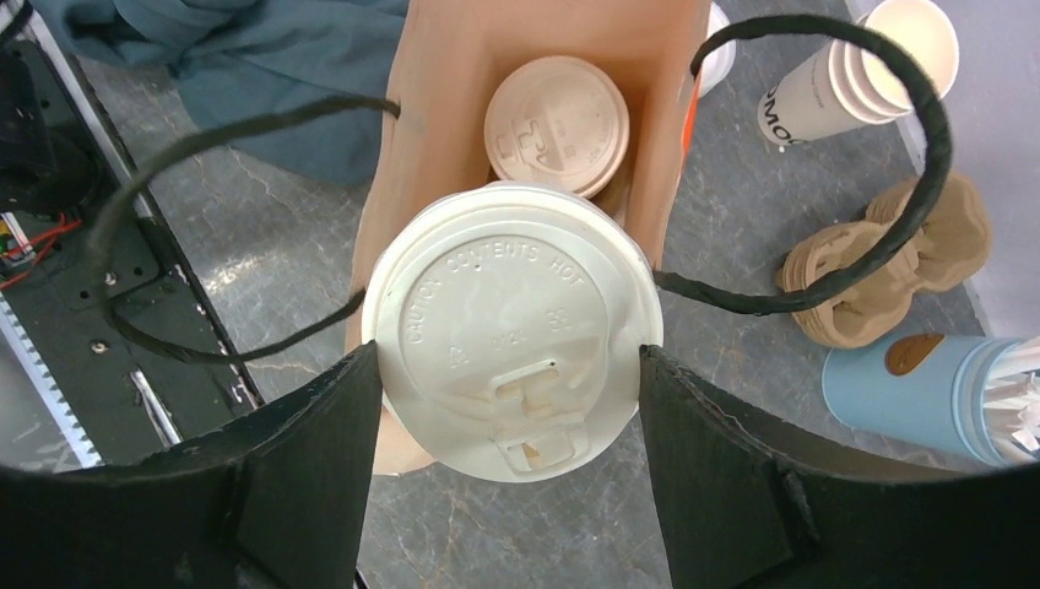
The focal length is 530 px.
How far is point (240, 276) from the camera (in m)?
0.431
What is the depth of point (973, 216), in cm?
51.1
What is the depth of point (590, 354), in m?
0.148
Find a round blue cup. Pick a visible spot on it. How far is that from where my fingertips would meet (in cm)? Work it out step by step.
Where the fingertips would meet: at (511, 356), depth ~ 15.0 cm
Round blue cup: at (919, 408), depth ~ 45.0 cm
Forward = object depth - fingertip depth = 45.0 - 15.0 = 30.0 cm
Right of the fingertips ~ 34.6 cm
Down from the fingertips ~ 7.9 cm
Distance = sqrt(forward**2 + right**2 + down**2) = sqrt(30.0**2 + 34.6**2 + 7.9**2) = 46.5 cm
